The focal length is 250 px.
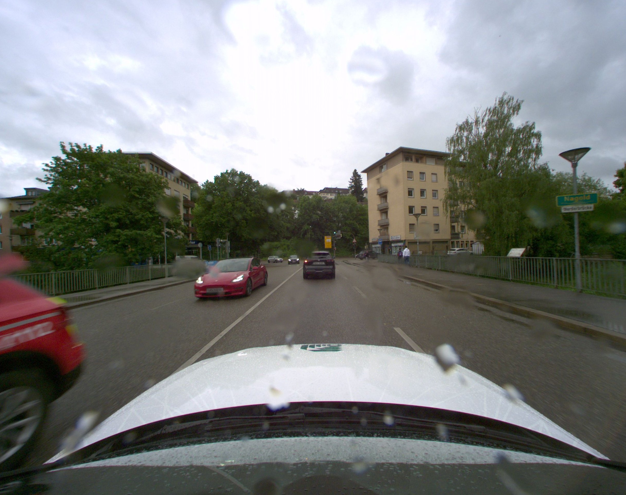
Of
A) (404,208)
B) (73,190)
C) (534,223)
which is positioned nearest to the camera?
(534,223)

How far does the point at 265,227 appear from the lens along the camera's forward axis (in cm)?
4139

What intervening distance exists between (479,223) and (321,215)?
5269 cm

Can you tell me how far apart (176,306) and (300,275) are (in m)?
9.21

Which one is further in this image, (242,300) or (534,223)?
(534,223)

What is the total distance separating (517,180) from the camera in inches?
982

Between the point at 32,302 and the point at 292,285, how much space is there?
955 cm

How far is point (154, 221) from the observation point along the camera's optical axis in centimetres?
2925

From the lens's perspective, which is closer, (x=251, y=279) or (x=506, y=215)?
(x=251, y=279)

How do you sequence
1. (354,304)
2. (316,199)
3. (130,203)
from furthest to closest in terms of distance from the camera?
(316,199), (130,203), (354,304)

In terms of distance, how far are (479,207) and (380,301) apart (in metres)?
27.9

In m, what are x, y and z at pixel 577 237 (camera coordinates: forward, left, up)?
(31.23, -33.73, 1.25)

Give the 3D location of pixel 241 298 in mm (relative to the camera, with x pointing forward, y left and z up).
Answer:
(8824, 2489, -1773)

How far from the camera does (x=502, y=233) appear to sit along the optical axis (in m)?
28.0

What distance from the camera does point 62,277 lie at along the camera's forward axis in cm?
246

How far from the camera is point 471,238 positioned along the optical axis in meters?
47.6

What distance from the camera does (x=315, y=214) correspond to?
74.8 meters

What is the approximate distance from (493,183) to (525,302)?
23788 millimetres

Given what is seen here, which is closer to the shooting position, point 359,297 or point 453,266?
point 359,297

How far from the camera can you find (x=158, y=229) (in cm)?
2751

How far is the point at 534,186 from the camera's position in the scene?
90.3 ft

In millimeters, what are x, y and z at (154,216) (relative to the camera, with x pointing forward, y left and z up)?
(28485, 17727, 3362)

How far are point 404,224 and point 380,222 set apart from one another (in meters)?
6.25
